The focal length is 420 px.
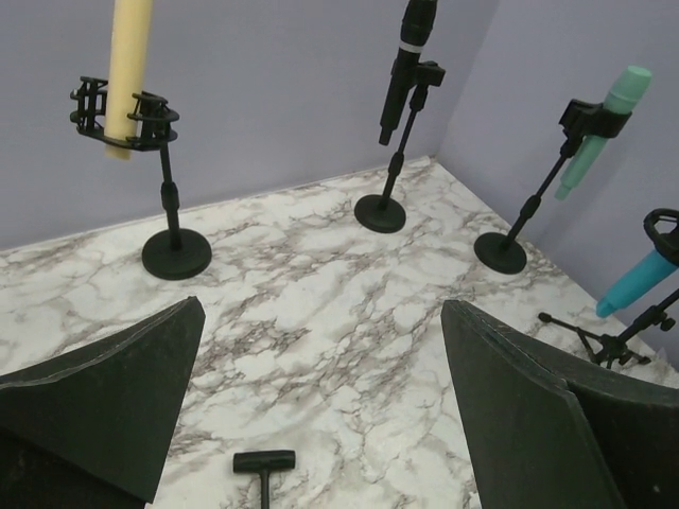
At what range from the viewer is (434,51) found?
85.9cm

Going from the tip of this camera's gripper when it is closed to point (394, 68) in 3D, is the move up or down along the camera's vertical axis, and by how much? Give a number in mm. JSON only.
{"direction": "up", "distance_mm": 314}

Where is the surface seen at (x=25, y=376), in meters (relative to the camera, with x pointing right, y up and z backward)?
(-0.064, -0.024, -0.083)

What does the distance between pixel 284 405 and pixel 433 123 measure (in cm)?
76.5

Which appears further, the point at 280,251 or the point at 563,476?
the point at 280,251

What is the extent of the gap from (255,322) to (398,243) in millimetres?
336

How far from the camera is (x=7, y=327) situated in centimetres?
55.5

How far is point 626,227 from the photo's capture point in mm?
779

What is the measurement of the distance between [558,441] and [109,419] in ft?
0.297

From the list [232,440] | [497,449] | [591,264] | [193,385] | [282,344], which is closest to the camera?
[497,449]

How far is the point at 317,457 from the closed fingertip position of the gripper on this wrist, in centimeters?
43.3

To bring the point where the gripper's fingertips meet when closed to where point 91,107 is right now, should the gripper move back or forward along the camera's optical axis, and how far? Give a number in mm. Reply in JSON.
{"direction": "forward", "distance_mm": 295}

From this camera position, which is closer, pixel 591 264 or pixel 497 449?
pixel 497 449

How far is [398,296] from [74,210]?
1.813 feet

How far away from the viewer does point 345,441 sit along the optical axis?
1.762 ft

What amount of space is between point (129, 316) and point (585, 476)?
640mm

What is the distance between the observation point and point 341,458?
1.710ft

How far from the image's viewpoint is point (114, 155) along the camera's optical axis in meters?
0.452

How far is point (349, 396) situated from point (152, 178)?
1.588ft

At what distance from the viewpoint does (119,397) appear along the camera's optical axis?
94 millimetres

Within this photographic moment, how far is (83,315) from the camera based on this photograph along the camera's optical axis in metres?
0.588

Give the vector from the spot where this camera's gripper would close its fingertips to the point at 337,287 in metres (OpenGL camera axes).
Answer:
(-0.001, -0.030, -0.566)

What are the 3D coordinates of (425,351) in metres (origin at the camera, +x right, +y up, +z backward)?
(0.132, -0.146, -0.658)

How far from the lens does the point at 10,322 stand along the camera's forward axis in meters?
0.560

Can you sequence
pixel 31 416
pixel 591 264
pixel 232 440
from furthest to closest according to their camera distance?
1. pixel 591 264
2. pixel 232 440
3. pixel 31 416

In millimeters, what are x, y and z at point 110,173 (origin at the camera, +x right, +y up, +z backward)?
(-369, 137, -657)

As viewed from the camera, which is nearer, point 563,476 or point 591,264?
point 563,476
